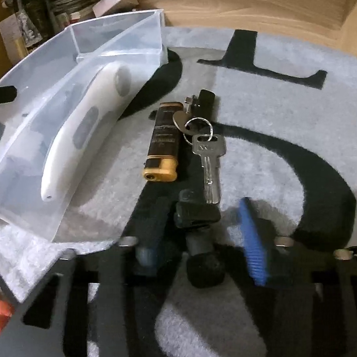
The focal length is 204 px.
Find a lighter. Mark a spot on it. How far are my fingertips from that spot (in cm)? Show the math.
Where the fingertips would meet: at (205, 210), depth ~ 12.9 cm
Lighter: at (163, 143), depth ~ 14.6 cm
Forward = object depth - fingertip depth = 14.6 - 12.9 = 1.7 cm
Right of the fingertips ~ -3.1 cm
Down from the fingertips ~ -4.4 cm
Straight-line distance = sqrt(forward**2 + right**2 + down**2) = sqrt(1.7**2 + (-3.1)**2 + (-4.4)**2) = 5.6 cm
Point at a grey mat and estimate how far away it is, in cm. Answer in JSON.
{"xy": [324, 107], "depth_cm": 18.8}
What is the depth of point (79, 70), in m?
0.11
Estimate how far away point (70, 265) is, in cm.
6.0
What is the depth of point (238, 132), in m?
0.17
